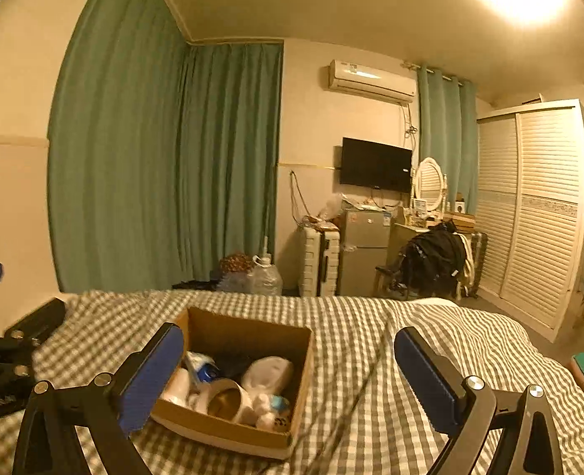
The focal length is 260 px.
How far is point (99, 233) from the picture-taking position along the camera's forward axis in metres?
0.997

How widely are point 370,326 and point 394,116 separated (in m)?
2.408

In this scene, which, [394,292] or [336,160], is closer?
[394,292]

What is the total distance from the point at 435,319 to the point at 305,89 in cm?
232.0

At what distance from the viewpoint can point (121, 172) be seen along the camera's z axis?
1187 millimetres

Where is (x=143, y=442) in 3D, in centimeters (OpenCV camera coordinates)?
(-20.9, 28.2, 22.3)

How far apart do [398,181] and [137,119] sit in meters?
2.251

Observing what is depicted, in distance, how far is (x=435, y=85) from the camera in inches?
84.16

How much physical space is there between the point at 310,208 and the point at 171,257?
1.339 m

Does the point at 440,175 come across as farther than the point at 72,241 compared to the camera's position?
Yes

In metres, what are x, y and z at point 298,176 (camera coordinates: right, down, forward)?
(0.060, -0.549, 2.283)

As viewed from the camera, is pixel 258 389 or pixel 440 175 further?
pixel 440 175

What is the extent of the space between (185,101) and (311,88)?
1.196 metres

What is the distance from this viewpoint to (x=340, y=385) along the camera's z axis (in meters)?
0.357

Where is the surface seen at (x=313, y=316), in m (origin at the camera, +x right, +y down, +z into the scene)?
(0.047, 0.173, 0.545)

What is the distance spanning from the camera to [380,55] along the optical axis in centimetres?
211.4

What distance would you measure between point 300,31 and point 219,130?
50.10 inches

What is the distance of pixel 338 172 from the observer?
7.501 feet

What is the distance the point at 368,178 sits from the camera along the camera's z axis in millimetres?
2273

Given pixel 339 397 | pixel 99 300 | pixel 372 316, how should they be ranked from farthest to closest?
pixel 372 316, pixel 99 300, pixel 339 397

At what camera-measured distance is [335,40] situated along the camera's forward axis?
1.981m

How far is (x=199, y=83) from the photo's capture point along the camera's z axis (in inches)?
80.48

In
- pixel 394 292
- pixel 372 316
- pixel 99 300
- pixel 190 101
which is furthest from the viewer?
pixel 190 101
